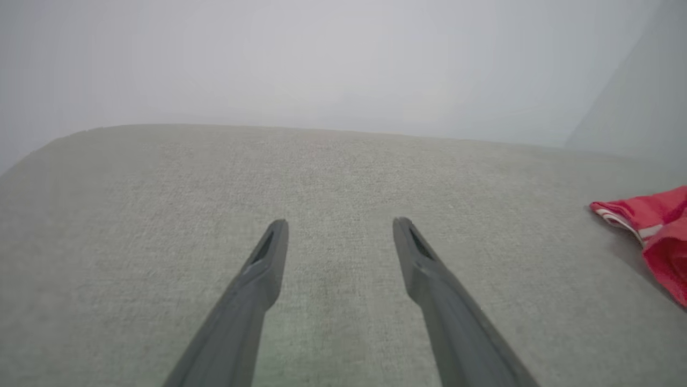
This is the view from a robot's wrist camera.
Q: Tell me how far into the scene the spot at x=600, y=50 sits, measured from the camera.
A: ~19.0 inches
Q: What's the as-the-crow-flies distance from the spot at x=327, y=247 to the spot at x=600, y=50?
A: ~26.6 inches
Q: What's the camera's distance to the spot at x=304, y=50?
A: ~16.7 inches
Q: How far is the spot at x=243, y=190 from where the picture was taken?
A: ~8.8 inches
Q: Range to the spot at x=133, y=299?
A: ~5.8 inches
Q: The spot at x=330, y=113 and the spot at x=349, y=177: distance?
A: ~10.9 inches
